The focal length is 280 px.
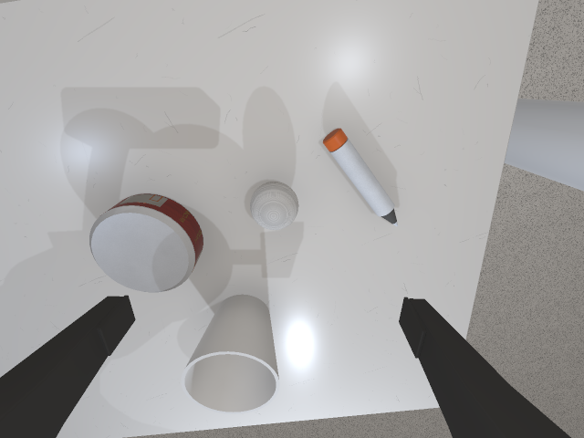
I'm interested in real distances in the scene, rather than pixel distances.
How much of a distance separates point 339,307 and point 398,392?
0.585 ft

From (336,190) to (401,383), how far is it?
290 millimetres

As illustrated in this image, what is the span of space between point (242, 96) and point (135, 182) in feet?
0.386

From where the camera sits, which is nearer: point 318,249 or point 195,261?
point 195,261

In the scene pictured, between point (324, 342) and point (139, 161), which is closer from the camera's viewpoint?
point (139, 161)

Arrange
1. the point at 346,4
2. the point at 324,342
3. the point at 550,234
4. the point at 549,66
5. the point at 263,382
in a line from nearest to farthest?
1. the point at 346,4
2. the point at 263,382
3. the point at 324,342
4. the point at 549,66
5. the point at 550,234

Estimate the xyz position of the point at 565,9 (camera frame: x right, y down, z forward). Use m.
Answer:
(0.894, -0.685, 0.901)

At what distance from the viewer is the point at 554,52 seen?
0.954 meters

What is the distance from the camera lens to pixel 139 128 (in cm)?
21.6

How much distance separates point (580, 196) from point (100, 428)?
1768 mm

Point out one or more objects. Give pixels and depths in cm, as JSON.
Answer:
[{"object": "ball", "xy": [274, 205], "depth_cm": 20.6}, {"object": "cup", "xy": [232, 372], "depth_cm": 27.6}, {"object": "can", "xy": [147, 243], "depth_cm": 22.1}, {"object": "marker", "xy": [359, 174], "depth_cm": 21.8}]

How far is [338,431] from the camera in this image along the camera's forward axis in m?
1.946

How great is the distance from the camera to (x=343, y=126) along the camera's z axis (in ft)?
0.718

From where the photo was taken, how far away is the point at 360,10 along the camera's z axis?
7.34 inches

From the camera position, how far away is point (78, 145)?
0.221 m

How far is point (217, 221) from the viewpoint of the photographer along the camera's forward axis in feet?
0.830

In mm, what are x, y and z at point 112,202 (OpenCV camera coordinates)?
(-158, -15, 243)

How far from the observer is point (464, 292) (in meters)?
0.296
